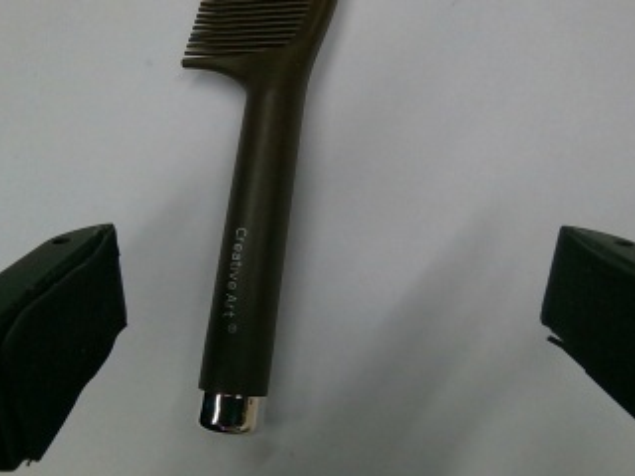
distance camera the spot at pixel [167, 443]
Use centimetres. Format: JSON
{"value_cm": 12.5}
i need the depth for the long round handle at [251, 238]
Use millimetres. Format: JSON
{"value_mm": 117}
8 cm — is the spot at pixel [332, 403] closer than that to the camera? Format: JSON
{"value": false}
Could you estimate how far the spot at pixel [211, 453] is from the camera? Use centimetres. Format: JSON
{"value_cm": 12.4}
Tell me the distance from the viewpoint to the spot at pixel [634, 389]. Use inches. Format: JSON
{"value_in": 2.8}
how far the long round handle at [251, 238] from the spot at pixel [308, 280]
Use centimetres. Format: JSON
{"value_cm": 2.5}
